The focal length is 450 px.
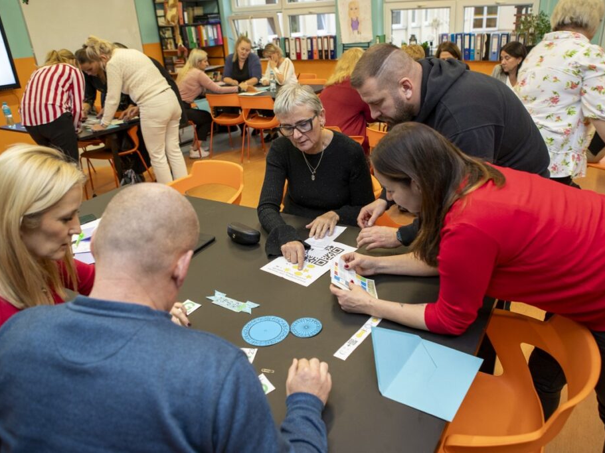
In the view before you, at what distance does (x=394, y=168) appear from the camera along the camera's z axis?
1213 millimetres

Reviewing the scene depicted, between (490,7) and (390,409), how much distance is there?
633cm

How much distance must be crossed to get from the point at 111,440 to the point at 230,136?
651 centimetres

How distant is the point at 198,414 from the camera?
28.5 inches

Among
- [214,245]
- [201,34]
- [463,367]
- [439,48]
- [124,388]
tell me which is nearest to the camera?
[124,388]

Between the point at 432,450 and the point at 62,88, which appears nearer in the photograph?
the point at 432,450

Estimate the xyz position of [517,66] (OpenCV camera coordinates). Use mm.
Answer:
(2187, -1631, 4566)

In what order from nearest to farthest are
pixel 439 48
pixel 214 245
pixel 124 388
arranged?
1. pixel 124 388
2. pixel 214 245
3. pixel 439 48

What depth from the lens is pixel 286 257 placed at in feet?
5.58

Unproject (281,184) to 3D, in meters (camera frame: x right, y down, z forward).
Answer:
(-0.10, -0.20, 2.19)

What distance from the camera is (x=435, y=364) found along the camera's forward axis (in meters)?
1.15

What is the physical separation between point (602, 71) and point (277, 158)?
5.29 ft

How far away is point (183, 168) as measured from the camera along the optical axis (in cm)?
493

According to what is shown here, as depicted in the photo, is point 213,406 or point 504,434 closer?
point 213,406

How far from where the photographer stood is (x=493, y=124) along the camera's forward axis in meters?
1.61

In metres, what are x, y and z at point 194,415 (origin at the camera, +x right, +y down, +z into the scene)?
(-0.17, 0.30, 0.73)

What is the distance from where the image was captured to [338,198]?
86.1 inches

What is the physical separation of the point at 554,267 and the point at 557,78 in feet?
4.90

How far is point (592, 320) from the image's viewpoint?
123 cm

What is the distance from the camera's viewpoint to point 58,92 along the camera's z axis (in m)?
3.80

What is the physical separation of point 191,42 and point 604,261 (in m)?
7.73

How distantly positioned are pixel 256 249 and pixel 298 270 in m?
0.27

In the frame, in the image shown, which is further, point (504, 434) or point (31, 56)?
point (31, 56)
